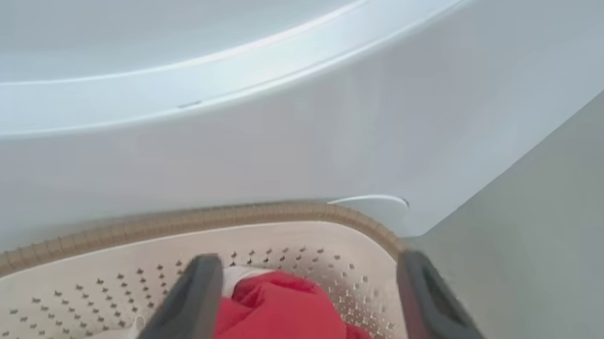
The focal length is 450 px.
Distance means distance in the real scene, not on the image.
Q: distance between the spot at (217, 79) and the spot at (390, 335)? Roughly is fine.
208 mm
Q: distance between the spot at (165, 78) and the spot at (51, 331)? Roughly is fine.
201 mm
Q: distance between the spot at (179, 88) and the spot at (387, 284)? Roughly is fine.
189 mm
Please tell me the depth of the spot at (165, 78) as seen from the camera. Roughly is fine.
208 mm
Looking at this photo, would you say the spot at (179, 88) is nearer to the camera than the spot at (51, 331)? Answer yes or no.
Yes
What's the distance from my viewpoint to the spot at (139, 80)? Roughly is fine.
208 mm
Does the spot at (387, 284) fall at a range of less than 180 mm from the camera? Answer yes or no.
No
